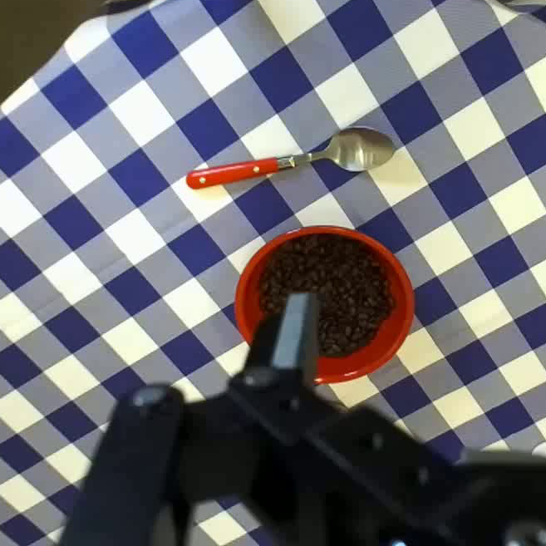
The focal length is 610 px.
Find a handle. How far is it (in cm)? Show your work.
Pixel: (230, 173)
Edge pixels: (186, 181), (277, 163)
Size in the image = sqrt((277 - 186)^2 + (181 - 163)^2) = 93 px
Actual size: about 8.5 cm
Depth = focal length * actual size / size in the image = 610 * 8.5 / 93 = 55.8 cm
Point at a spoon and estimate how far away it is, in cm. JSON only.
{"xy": [360, 148], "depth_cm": 53.4}
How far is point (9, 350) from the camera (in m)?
0.64
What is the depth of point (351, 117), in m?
0.54
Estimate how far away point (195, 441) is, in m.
0.10
